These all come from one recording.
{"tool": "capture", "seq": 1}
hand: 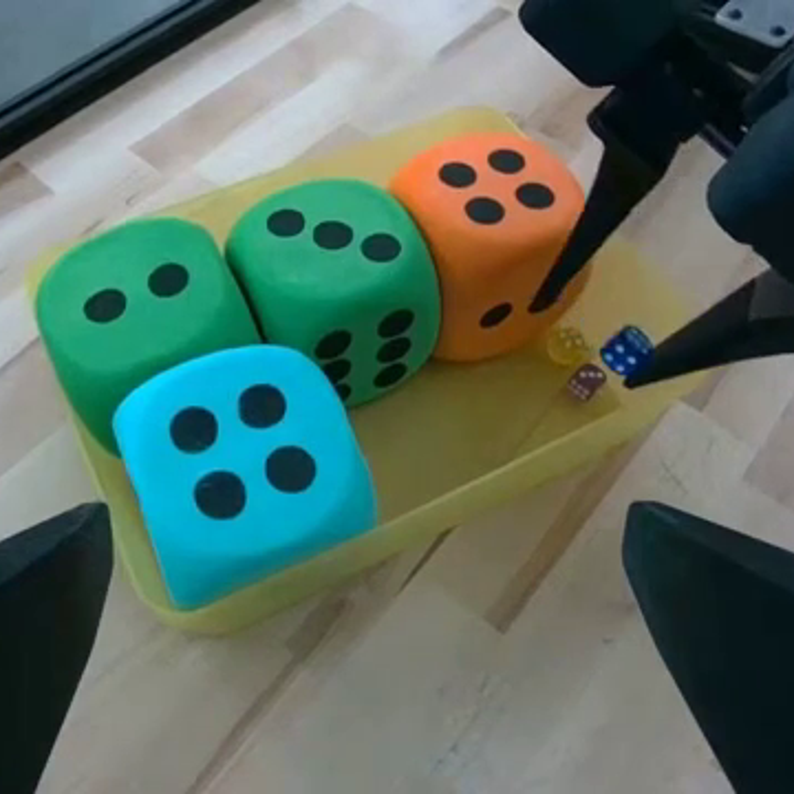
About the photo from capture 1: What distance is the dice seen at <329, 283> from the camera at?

11.4 inches

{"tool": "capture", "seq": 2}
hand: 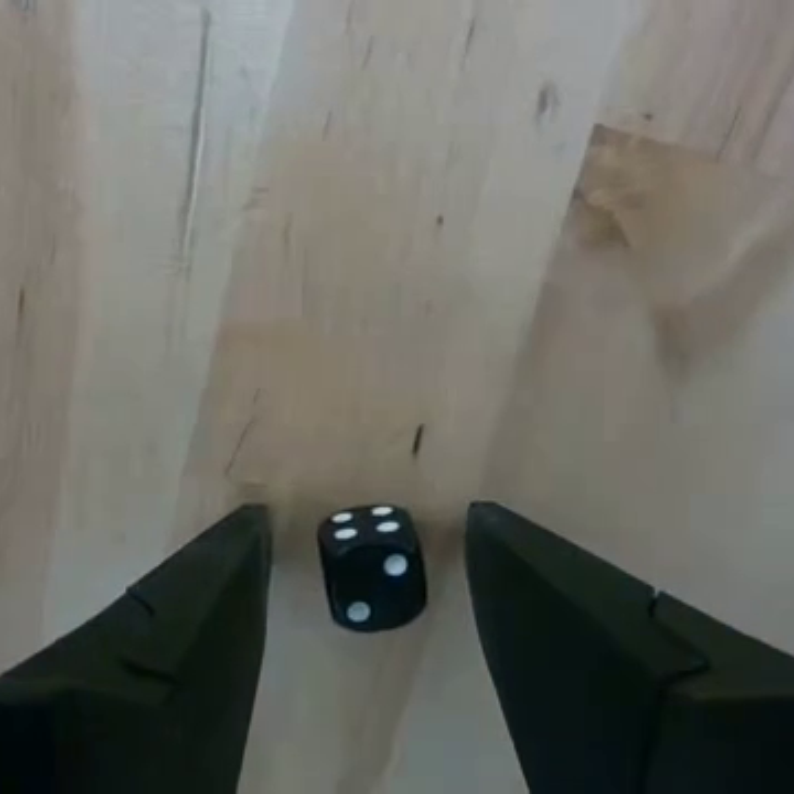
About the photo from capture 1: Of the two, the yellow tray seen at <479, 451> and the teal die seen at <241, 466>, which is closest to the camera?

The teal die

